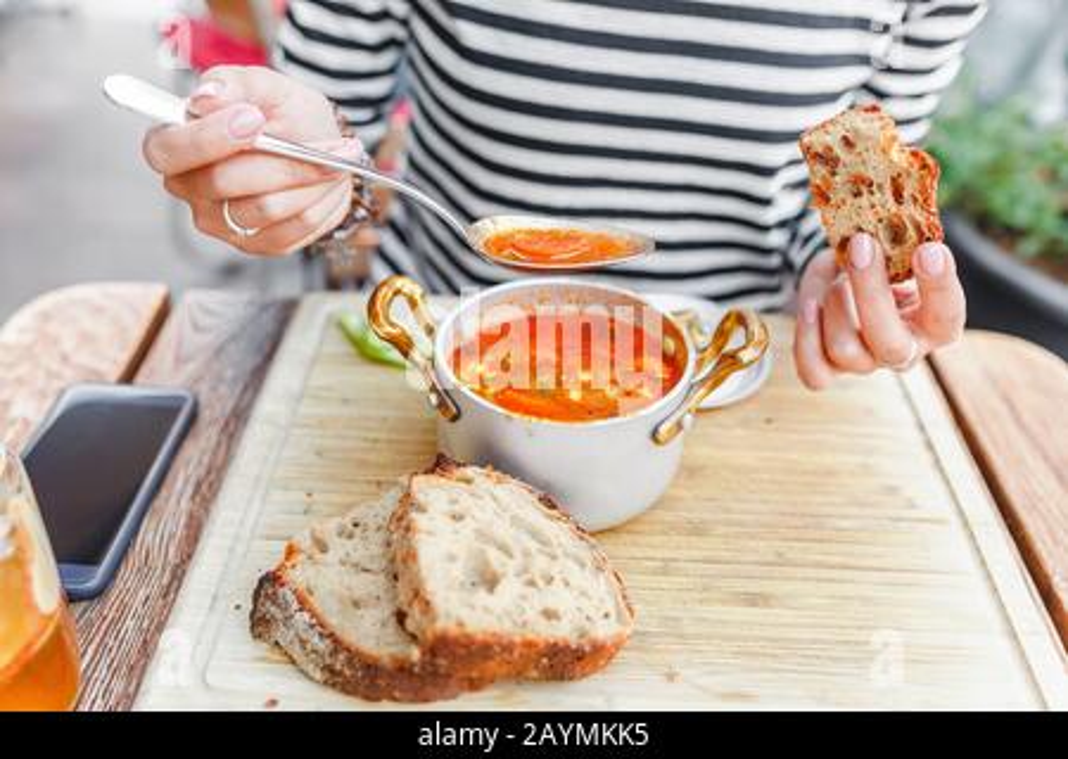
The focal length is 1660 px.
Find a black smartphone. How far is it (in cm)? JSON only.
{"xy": [103, 473], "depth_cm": 66.7}
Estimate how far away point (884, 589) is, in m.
0.63
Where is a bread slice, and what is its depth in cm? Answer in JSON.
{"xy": [504, 579], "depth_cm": 57.5}
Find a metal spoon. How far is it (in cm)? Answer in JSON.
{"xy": [309, 155], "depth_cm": 62.2}
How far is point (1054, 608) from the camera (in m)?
0.63
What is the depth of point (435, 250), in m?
0.84
